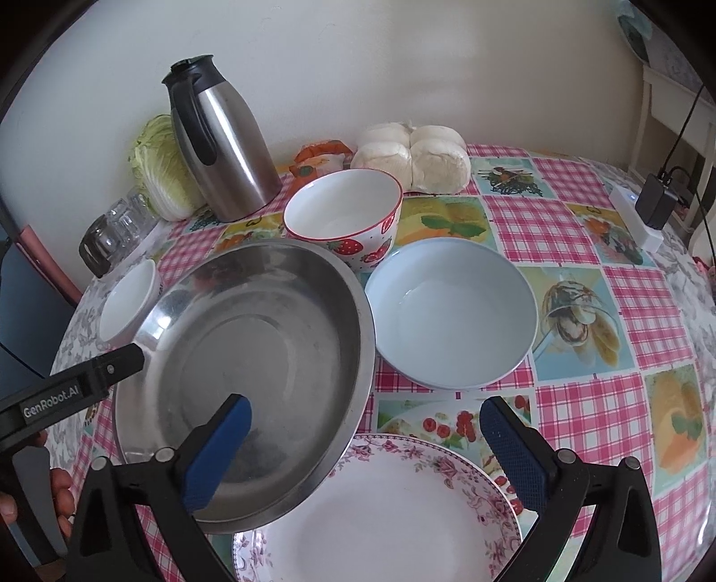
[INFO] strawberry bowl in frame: Yes
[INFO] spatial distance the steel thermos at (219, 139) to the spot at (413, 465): 16.5 in
